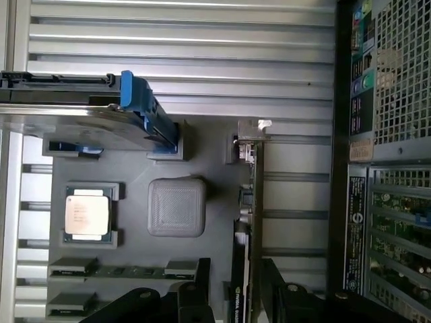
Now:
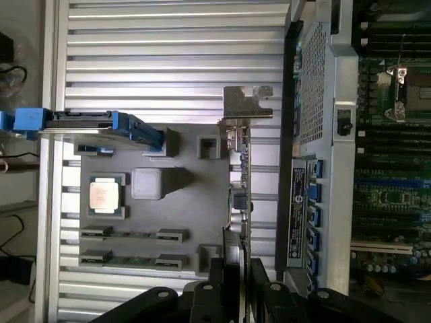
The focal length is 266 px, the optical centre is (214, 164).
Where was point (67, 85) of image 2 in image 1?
[30, 58]
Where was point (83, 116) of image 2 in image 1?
[59, 84]
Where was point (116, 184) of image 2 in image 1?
[106, 199]
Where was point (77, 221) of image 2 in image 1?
[44, 251]
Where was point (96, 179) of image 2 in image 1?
[76, 191]
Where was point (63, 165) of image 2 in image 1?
[23, 171]
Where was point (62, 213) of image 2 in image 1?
[19, 240]
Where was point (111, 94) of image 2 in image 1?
[96, 73]
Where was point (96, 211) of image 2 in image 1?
[75, 238]
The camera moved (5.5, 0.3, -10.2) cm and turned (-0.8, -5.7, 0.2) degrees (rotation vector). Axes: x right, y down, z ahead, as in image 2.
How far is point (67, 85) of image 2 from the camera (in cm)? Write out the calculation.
Match in image 1: (30, 58)
Lens distortion: small
Corrected for the turn = (30, 58) rotated by (0.8, 5.7, -0.2) degrees = (66, 61)
Parallax in y = 61 - 85 = -24 px
Pixels from centre = 61 - 164 = -103 px
Depth = (focal length · move down - pixels from centre · move ahead) / parallax = (266 · 0.3 - (-103) · (-10.2)) / (-24) = (79.8 - 1050.6) / (-24) = -970.8 / (-24) = 40.4 cm
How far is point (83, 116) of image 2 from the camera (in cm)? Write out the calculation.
Match in image 1: (59, 84)
Lens distortion: small
Corrected for the turn = (59, 84) rotated by (0.8, 5.7, -0.2) degrees = (92, 85)
Parallax in y = 85 - 116 = -31 px
Pixels from centre = 85 - 164 = -79 px
Depth = (focal length · move down - pixels from centre · move ahead) / parallax = (266 · 0.3 - (-79) · (-10.2)) / (-31) = (79.8 - 805.8) / (-31) = -726 / (-31) = 23.4 cm
